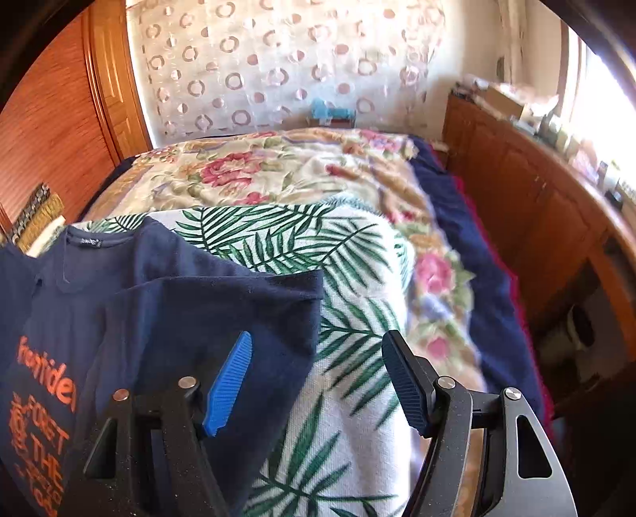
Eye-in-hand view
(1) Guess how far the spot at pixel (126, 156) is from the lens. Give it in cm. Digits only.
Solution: 96.9
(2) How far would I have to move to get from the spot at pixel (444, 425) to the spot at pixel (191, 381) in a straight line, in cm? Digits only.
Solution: 8.1
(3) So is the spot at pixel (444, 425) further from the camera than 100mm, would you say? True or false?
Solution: false
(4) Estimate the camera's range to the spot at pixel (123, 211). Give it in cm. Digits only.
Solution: 67.5
